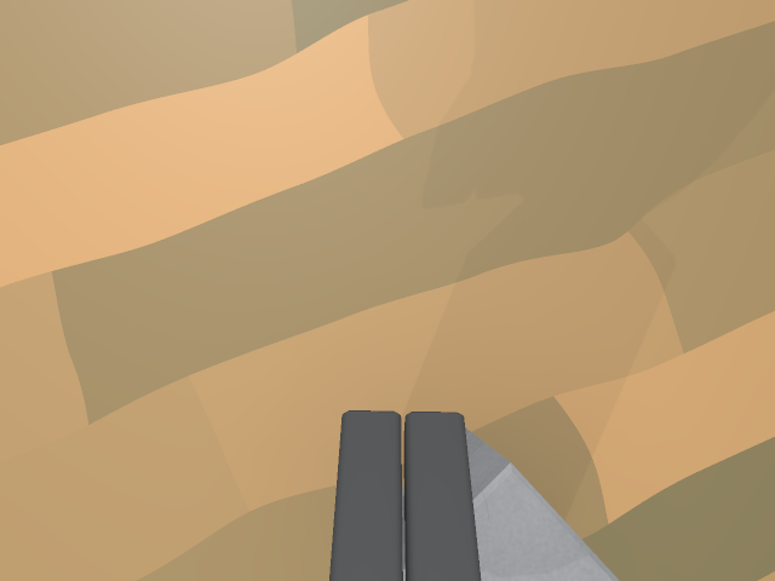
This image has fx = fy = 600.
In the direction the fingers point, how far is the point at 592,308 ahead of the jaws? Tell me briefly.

The point at 592,308: 3.8 centimetres.

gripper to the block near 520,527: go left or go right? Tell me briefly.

Looks like right.

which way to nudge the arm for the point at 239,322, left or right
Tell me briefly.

From what I can see, left.

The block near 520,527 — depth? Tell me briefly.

Around 10.0 centimetres.

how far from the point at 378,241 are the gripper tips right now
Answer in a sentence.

It measures 4.4 centimetres.

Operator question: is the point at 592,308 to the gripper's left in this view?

no

